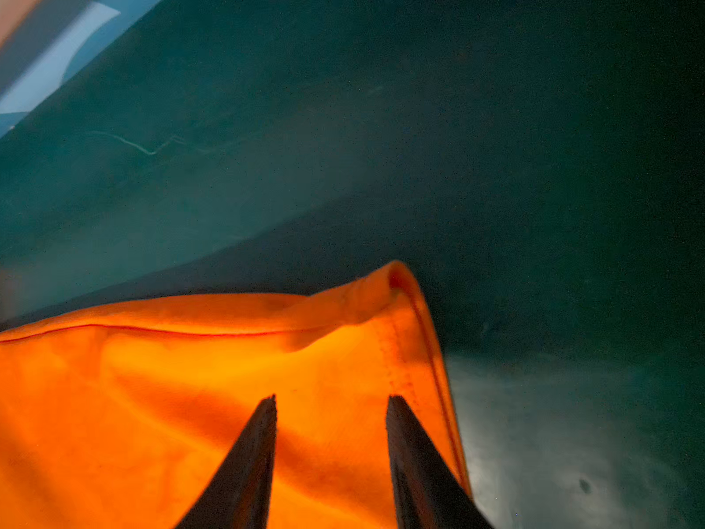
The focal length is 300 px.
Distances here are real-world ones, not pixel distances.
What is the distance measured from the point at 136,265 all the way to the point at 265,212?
92mm

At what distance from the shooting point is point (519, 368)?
0.105 metres

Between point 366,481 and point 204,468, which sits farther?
point 204,468

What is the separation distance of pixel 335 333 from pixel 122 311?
0.131 m

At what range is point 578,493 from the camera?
105 mm

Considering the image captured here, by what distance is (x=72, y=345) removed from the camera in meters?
0.181

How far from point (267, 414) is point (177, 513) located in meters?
0.150

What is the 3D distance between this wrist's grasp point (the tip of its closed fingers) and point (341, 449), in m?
0.041

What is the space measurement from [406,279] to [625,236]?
61 millimetres

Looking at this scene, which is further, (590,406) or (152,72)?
(152,72)

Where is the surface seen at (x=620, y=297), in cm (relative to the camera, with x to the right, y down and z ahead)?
(7.6, 0.9, 9.3)

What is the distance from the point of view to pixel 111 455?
18.6 centimetres

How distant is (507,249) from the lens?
0.100 metres

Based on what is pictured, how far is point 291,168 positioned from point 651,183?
11.2 centimetres

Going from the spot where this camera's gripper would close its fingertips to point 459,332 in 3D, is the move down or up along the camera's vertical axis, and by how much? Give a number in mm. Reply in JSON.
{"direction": "up", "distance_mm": 24}

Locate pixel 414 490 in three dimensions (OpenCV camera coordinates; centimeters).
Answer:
(1.4, 4.8, 7.2)

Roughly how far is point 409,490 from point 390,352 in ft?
0.131

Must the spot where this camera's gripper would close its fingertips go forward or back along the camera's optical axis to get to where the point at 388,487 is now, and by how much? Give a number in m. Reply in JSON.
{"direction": "forward", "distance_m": 0.027}

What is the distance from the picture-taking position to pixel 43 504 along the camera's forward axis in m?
0.219

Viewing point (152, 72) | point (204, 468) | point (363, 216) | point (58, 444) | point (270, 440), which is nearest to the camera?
point (270, 440)

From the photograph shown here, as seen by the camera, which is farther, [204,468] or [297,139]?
[204,468]

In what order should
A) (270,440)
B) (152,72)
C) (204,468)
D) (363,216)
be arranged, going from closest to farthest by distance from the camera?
(270,440)
(363,216)
(152,72)
(204,468)

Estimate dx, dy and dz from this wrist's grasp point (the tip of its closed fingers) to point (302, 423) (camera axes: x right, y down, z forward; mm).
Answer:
(-13, 19, 36)

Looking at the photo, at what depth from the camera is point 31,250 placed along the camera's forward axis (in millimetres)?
190

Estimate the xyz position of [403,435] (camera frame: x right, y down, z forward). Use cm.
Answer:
(1.3, 4.1, 8.0)

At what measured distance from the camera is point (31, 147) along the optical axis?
174 millimetres

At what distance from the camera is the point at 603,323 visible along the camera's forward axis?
96 mm
